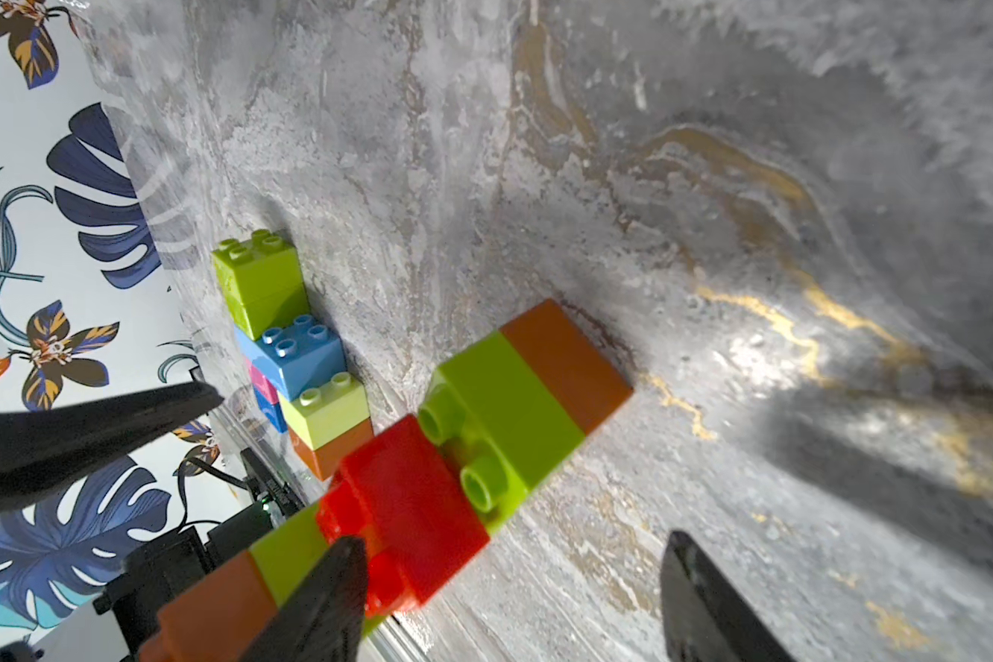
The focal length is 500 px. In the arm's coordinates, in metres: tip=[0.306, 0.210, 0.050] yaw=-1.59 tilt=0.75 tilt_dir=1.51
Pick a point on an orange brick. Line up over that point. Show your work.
Orange brick: pixel (565, 360)
Where the gripper would land: (642, 438)
Error right in the image ≈ -0.017 m
Error up in the image ≈ 0.020 m
Image right, in the arm's axes = (cos(yaw), sin(yaw)) = (cos(-1.59), sin(-1.59)) = (-0.019, -1.000)
Image up, in the arm's axes = (-sin(yaw), cos(yaw)) = (1.000, -0.019)
Move = error right · image right + error up · image up = -0.017 · (-0.019, -1.000) + 0.020 · (1.000, -0.019) = (0.020, 0.017) m
Target = tip + move = (0.306, 0.210) + (0.020, 0.017) = (0.326, 0.227) m
Length of the move = √(0.020² + 0.017²) = 0.026 m
Already lined up (within 0.02 m)? 0.026 ≥ 0.02, so no
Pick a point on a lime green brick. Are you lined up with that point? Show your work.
Lime green brick: pixel (496, 423)
Where the gripper would land: (642, 438)
Error right in the image ≈ -0.015 m
Error up in the image ≈ 0.018 m
Image right, in the arm's axes = (cos(yaw), sin(yaw)) = (cos(-1.59), sin(-1.59)) = (-0.019, -1.000)
Image up, in the arm's axes = (-sin(yaw), cos(yaw)) = (1.000, -0.019)
Move = error right · image right + error up · image up = -0.015 · (-0.019, -1.000) + 0.018 · (1.000, -0.019) = (0.018, 0.015) m
Target = tip + move = (0.306, 0.210) + (0.018, 0.015) = (0.324, 0.225) m
Length of the move = √(0.018² + 0.015²) = 0.023 m
Lined up (within 0.02 m)? 0.023 ≥ 0.02, so no
